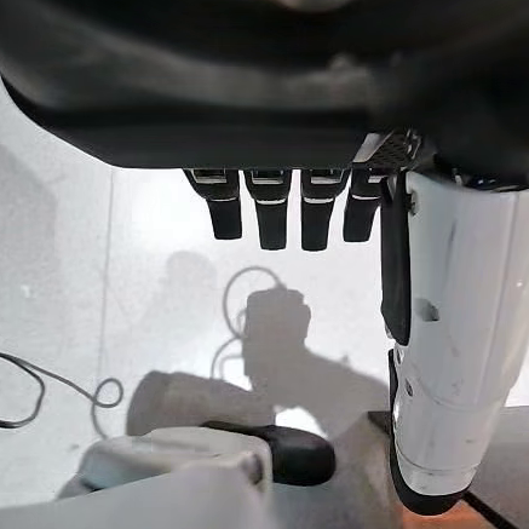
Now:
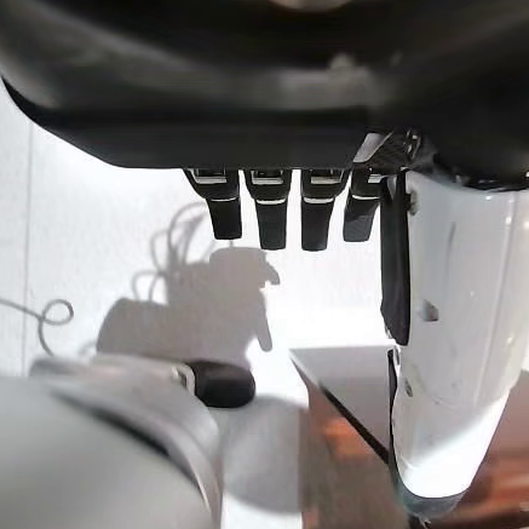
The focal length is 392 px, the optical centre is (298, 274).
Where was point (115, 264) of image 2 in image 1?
[186, 323]
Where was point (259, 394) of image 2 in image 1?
[339, 465]
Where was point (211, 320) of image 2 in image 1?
[283, 380]
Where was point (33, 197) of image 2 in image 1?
[110, 260]
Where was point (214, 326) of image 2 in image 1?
[287, 386]
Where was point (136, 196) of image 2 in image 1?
[206, 254]
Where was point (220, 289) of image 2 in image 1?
[292, 346]
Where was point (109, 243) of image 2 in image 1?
[180, 302]
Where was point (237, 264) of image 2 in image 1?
[308, 319]
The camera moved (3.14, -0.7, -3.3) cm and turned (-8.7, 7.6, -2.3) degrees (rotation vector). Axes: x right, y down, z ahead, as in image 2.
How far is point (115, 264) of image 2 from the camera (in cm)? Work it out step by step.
In image 1: (186, 323)
Lens distortion: small
Without the rotation = (186, 323) rotated by (8.7, -7.6, 2.3) degrees = (127, 258)
Disparity in x = 127 - 115 = 12 px
Pixels from centre = 127 - 298 = -171 px
Depth = (focal length · move right - pixels from centre · move ahead) / disparity = (392 · 3.14 - (-171) · (-3.3)) / 12 = (1230.88 - 564.3) / 12 = 666.58 / 12 = 55.5 cm
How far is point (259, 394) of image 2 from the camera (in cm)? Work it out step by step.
In image 1: (339, 465)
Lens distortion: small
Without the rotation = (339, 465) rotated by (8.7, -7.6, 2.3) degrees = (280, 396)
Disparity in x = 280 - 259 = 21 px
Pixels from centre = 280 - 298 = -18 px
Depth = (focal length · move right - pixels from centre · move ahead) / disparity = (392 · 3.14 - (-18) · (-3.3)) / 21 = (1230.88 - 59.4) / 21 = 1171.48 / 21 = 55.8 cm
